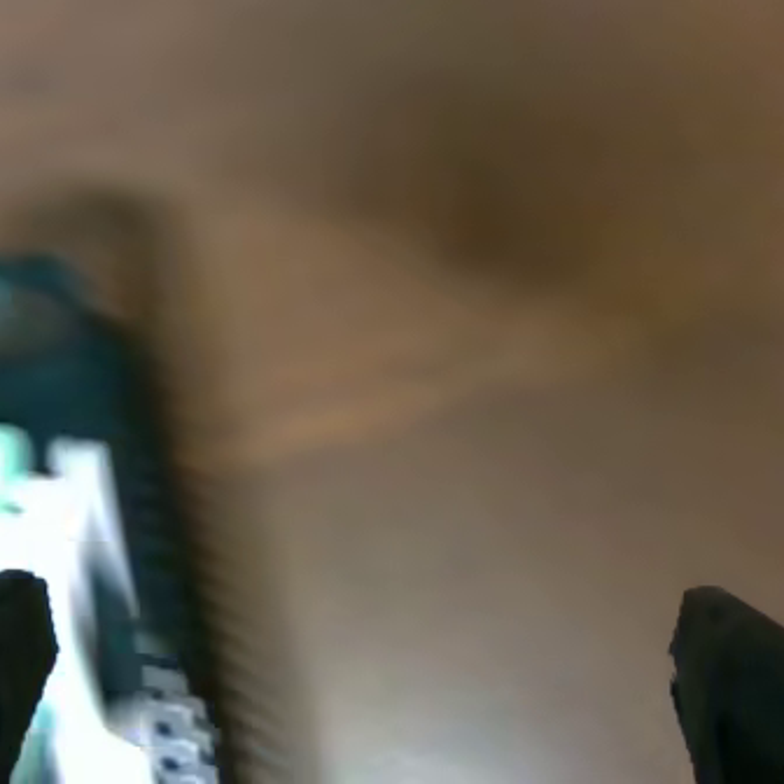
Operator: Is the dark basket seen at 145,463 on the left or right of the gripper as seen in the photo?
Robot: left
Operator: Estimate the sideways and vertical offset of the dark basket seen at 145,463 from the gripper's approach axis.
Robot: left by 9.5 cm; down by 11.0 cm
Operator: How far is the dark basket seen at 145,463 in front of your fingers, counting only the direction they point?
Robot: 21.5 cm
